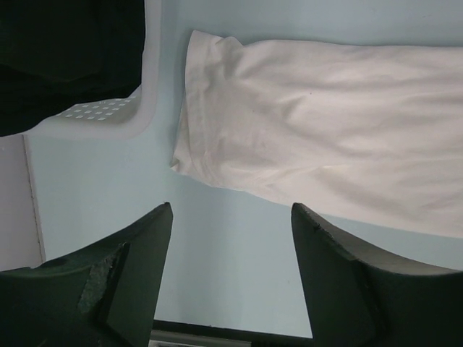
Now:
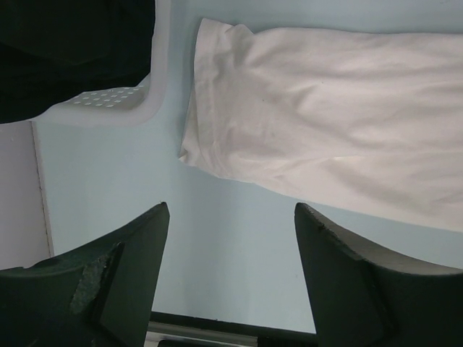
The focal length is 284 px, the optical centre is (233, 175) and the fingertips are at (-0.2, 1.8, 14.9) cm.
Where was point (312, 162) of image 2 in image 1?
[302, 171]
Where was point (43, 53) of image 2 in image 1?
[34, 71]
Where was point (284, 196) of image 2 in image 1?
[275, 203]
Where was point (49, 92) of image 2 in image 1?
[41, 106]
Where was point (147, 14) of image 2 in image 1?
[137, 32]
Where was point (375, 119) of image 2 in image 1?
[363, 129]
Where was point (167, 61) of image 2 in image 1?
[158, 73]
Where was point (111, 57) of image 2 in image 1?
[102, 72]
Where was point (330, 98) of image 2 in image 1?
[319, 109]
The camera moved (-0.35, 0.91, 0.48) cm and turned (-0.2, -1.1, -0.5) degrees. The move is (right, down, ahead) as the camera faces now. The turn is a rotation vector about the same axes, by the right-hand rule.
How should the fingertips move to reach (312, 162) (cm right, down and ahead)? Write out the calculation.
Match in image 1: (302, 171)
Lens distortion: small
Corrected for the turn = (302, 171) rotated by (0.2, 1.1, 0.5) degrees = (308, 171)
Parallax in y = 171 − 162 = 9 px, too small to triangulate
Estimated depth ≈ 31.4 cm
Right of the camera = (x − centre x) × depth ÷ focal length = (312 − 233) × 31.4 ÷ 284 = 8.7 cm
Down from the camera = (y − centre y) × depth ÷ focal length = (162 − 175) × 31.4 ÷ 284 = -1.4 cm
From the fingertips = (right, down, depth) − fingertips = (8.7, -1.4, 31.4) − (-0.2, 1.8, 14.9) = (8.9, -3.2, 16.5) cm
Would the fingertips close on that exact spot? no
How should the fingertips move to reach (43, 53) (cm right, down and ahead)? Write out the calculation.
Match in image 1: (34, 71)
Lens distortion: small
Corrected for the turn = (34, 71) rotated by (0.2, 1.1, 0.5) degrees = (43, 70)
Parallax in y = 70 − 53 = 17 px
Pixels from centre = 70 − 175 = -105 px
Depth = (focal length × move down − pixels from centre × move ahead) ÷ parallax = (284 × 0.91 − (-105) × 0.48) ÷ 17 = (258.44 − (-50.4)) ÷ 17 = 308.84 ÷ 17 = 18.2 cm
Right of the camera ≈ -12.5 cm
Down from the camera ≈ -7.9 cm
From the fingertips = (right, down, depth) − fingertips = (-12.5, -7.9, 18.2) − (-0.2, 1.8, 14.9) = (-12.3, -9.7, 3.3) cm
Would the fingertips close on that exact spot? no
